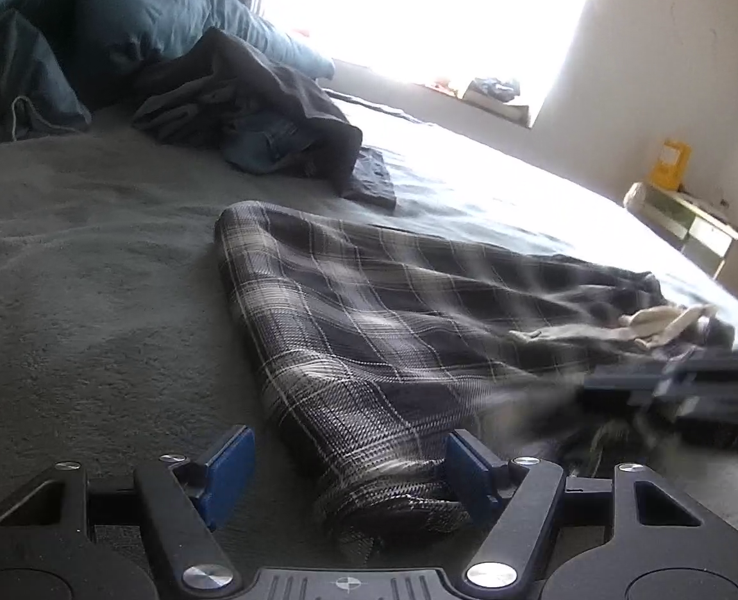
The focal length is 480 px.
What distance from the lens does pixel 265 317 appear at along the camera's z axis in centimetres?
21.4

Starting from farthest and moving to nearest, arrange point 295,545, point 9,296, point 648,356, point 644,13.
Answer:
point 644,13, point 648,356, point 9,296, point 295,545

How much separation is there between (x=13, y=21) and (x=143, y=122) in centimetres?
22.5

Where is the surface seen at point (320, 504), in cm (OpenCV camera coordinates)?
(-1.6, 7.0, 15.5)

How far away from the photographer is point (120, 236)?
0.27m

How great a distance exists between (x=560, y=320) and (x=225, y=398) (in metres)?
0.25

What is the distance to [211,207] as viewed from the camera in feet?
1.20

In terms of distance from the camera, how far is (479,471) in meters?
0.10

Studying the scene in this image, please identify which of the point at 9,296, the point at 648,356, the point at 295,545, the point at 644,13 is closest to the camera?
the point at 295,545

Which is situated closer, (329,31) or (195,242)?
(195,242)

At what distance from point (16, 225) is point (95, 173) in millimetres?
132

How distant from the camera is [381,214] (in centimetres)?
50.9

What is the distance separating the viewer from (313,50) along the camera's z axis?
129.0 centimetres

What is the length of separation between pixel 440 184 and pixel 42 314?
0.63 m

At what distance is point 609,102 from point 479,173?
171.6 cm

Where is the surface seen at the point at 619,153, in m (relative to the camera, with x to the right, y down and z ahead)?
(1.315, -0.779, 2.206)

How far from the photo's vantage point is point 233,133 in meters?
0.50

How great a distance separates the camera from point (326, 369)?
194 mm

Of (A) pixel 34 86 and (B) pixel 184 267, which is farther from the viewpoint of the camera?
(A) pixel 34 86

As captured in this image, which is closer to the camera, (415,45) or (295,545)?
(295,545)

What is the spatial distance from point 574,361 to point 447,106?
2203mm

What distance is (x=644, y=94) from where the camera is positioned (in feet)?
6.75

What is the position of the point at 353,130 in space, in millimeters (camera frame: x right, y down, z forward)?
(-17, -194, 529)
